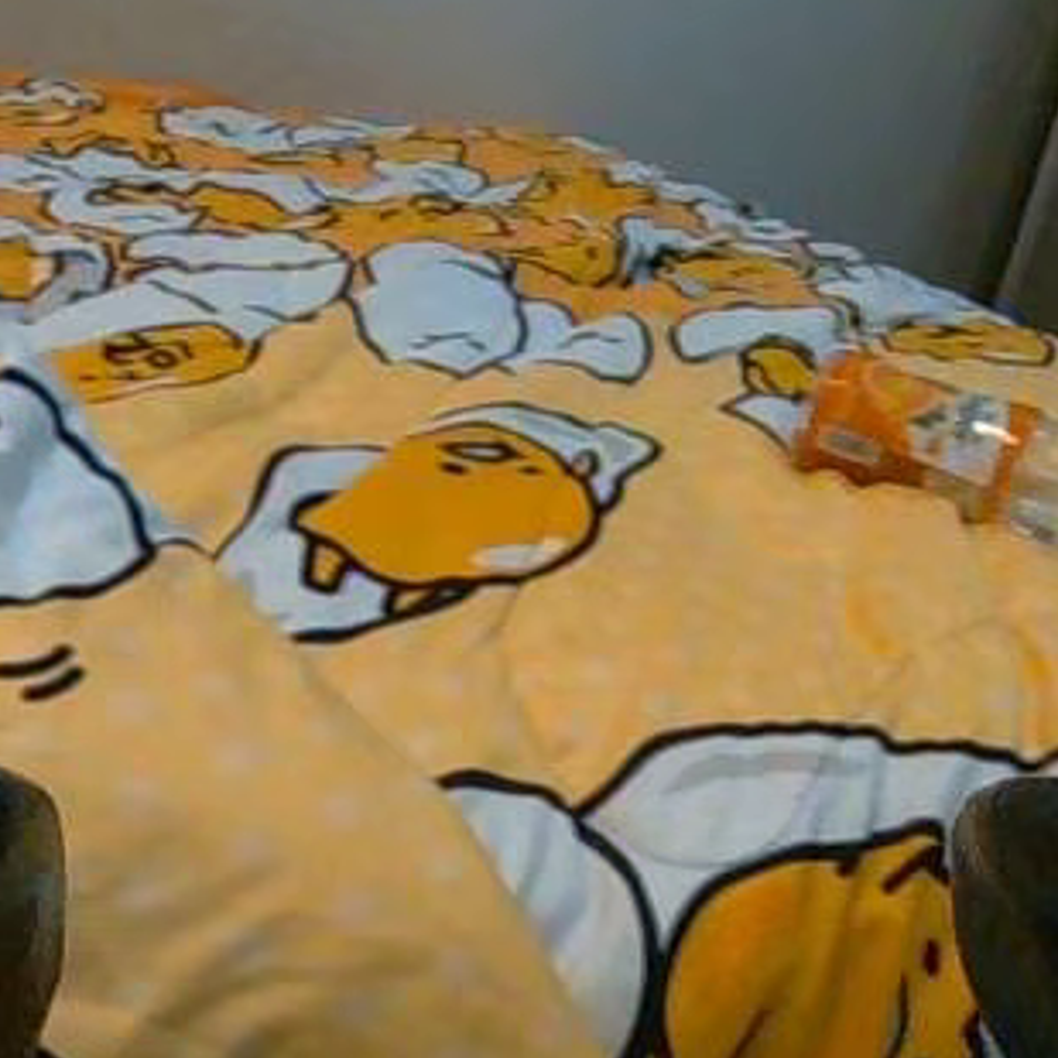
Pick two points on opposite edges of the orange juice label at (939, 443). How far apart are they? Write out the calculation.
Actual size ≈ 9.0 cm
Edges: (811, 404), (1011, 466)
Apparent size = √((1011 − 811)² + (466 − 404)²) = 209 px
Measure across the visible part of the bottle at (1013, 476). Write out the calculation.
Actual size ≈ 5.1 cm
Edges: (1000, 520), (1035, 409)
Apparent size = √((1035 − 1000)² + (520 − 409)²) = 116 px
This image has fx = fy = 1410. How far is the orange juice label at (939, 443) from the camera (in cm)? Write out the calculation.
Depth = focal length × actual size / apparent size = 1410 × 9.0 / 209 = 60.7 cm
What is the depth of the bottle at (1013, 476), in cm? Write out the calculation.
Depth = focal length × actual size / apparent size = 1410 × 5.1 / 116 = 62.0 cm
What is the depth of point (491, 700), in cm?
46.0
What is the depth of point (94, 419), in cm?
59.3
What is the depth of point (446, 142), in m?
1.362
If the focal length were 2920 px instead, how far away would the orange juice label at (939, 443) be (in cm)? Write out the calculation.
Depth = focal length × actual size / apparent size = 2920 × 9.0 / 209 = 125.7 cm
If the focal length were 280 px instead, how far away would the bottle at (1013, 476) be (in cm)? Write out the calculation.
Depth = focal length × actual size / apparent size = 280 × 5.1 / 116 = 12.3 cm
